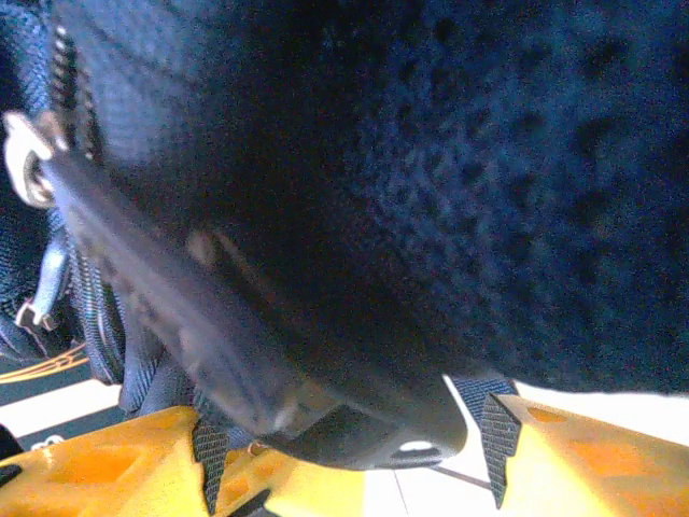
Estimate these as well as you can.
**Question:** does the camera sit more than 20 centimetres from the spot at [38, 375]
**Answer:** yes

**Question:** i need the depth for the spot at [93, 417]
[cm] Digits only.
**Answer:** 57.4

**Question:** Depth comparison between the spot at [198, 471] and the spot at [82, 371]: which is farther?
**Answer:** spot at [82, 371]

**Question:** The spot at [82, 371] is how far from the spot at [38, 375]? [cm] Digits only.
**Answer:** 5.2

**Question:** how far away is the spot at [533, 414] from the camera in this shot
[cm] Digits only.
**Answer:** 7.9

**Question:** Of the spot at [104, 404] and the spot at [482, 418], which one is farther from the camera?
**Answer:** spot at [104, 404]

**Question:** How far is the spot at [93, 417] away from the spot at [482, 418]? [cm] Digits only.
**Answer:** 63.5

